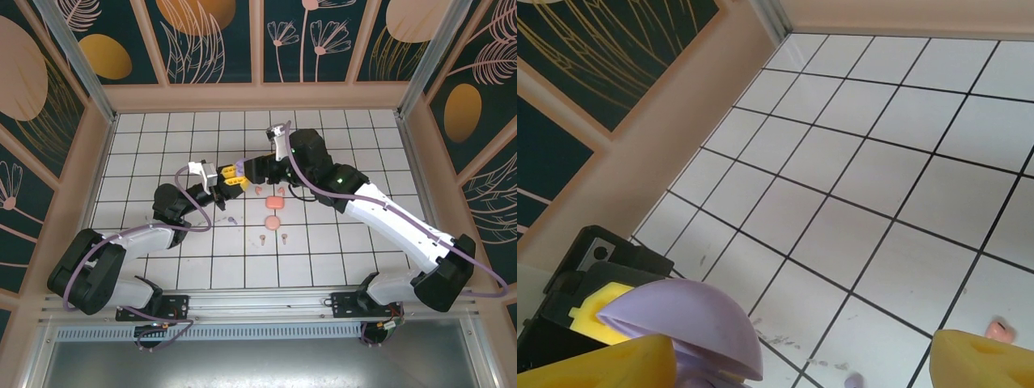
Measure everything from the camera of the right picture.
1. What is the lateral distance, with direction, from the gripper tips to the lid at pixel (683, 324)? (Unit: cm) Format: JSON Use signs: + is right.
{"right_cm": -2.8}
